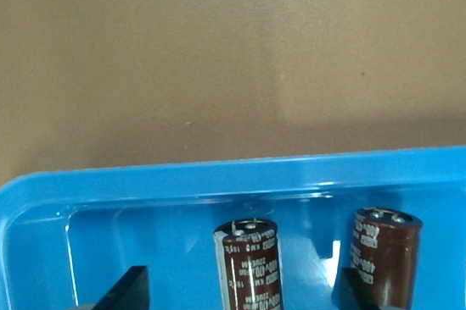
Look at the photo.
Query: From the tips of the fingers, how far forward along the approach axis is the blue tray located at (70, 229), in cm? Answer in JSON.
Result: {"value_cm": 1.0}
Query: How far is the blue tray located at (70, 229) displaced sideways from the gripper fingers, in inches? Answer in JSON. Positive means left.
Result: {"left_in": 3.6}
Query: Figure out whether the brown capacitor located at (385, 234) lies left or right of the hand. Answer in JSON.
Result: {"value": "right"}
